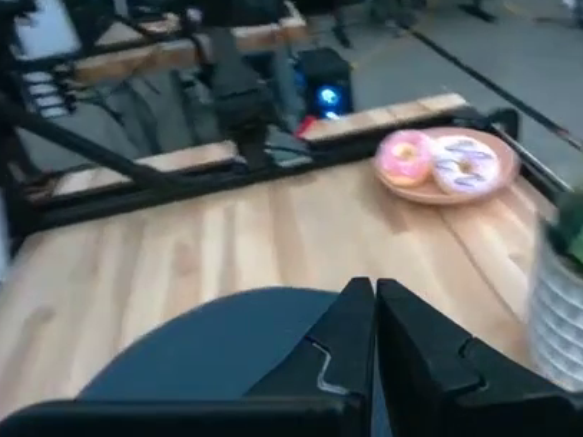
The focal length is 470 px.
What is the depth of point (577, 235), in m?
0.319
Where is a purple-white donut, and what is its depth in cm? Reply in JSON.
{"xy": [464, 169], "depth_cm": 61.2}
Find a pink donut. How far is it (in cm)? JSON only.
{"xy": [404, 149], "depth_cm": 66.0}
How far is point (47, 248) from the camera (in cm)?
67.1
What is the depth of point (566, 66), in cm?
318.7
